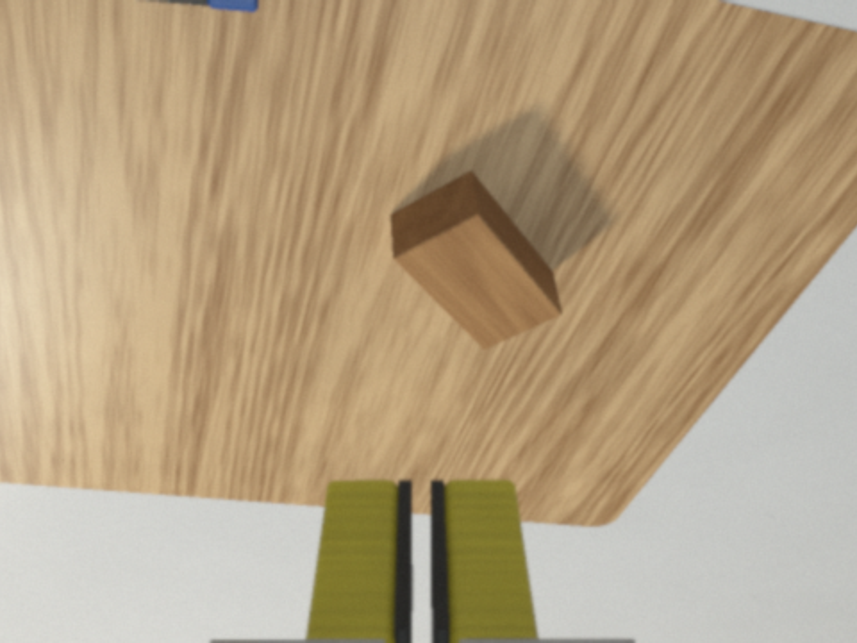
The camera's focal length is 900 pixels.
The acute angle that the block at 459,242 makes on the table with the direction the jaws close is 57°.
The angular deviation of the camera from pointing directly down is 49°.
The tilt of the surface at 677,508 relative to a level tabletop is 0°.
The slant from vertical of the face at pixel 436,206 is 0°.
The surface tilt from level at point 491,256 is 0°.
